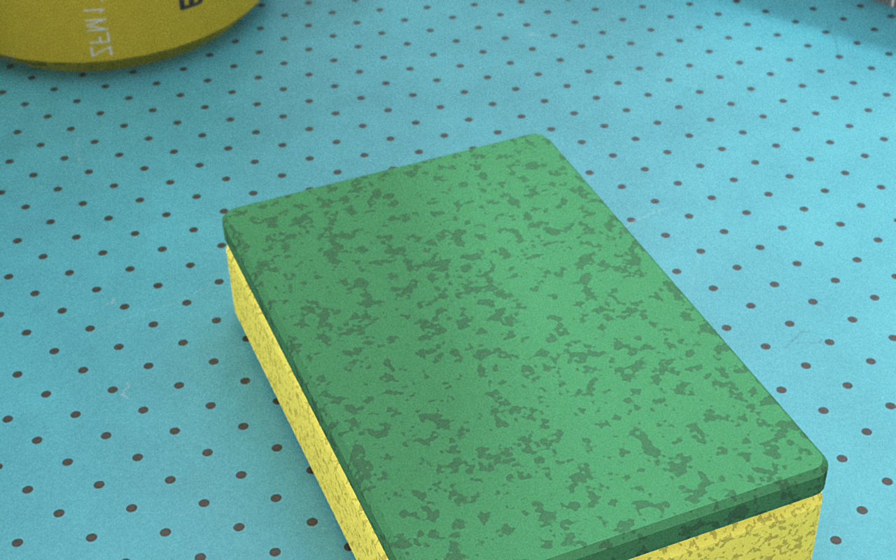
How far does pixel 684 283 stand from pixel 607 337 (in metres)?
0.056

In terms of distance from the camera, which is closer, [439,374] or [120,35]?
[439,374]

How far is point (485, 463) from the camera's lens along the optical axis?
24.0cm

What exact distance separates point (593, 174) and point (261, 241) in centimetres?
9.1

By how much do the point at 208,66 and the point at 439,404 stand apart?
0.165m

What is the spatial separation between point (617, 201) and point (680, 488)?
0.113 metres

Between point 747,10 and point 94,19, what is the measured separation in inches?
6.54

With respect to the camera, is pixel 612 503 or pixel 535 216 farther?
pixel 535 216

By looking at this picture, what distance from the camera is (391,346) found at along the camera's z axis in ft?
0.862

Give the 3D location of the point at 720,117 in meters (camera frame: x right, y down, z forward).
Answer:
(0.064, -0.038, 0.363)

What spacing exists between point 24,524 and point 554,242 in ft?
0.349

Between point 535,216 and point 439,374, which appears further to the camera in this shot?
point 535,216

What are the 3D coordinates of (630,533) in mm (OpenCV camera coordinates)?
(27, 37, 229)

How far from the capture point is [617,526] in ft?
0.753

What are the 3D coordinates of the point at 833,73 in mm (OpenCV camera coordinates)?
(94, -50, 378)

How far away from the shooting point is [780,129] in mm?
359

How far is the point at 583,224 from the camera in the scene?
28.9 cm

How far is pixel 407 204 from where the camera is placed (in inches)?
11.63

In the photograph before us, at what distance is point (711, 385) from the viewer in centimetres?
25.3

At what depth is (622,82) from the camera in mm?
377

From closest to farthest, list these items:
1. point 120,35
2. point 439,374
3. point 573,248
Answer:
point 439,374
point 573,248
point 120,35

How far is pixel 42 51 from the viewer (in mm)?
377

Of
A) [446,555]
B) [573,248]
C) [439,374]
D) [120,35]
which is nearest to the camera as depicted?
[446,555]
